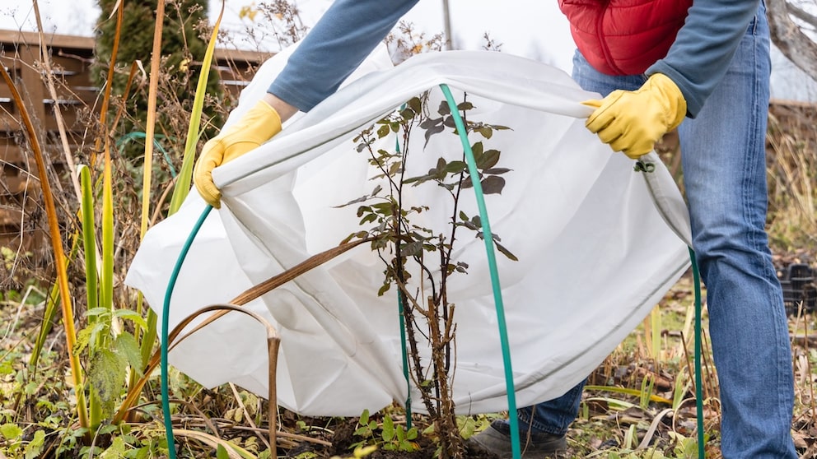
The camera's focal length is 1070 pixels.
Work out how far the yellow gardening glove seen at (x=234, y=146) is from the camera's viewpoint. Reply in plain English.
Seen from the camera, the yellow gardening glove seen at (x=234, y=146) lies at a depth of 1.81 m.

Tell me the distance between the camera and the white fleece plant cover seen at (x=340, y=307). Reply in plain English.
The picture puts the white fleece plant cover seen at (x=340, y=307) at a depth of 1.88 m.

From this vantage point, how far off is the green grass blade seen at (x=89, y=236)? Reply in plain English.
From the lens, the green grass blade seen at (x=89, y=236) is about 2.03 m away.

